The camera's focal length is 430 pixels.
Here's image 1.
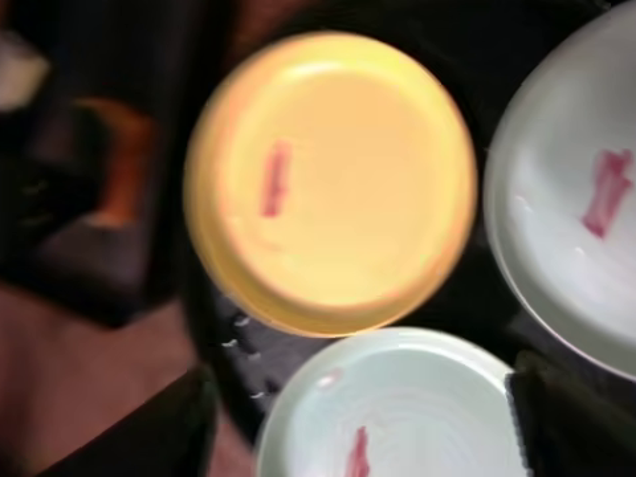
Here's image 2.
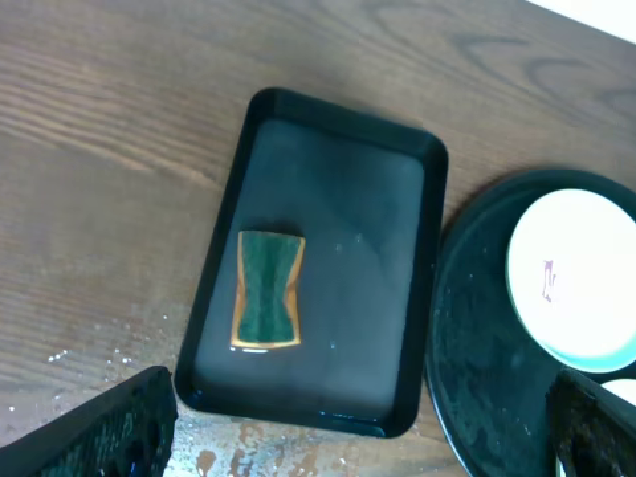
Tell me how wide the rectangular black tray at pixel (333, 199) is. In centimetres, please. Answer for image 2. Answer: 19.9 centimeters
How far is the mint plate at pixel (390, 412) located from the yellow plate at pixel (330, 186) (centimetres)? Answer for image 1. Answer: 14.8 centimeters
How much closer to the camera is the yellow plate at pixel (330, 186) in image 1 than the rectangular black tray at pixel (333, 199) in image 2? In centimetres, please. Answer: 12.8 centimeters
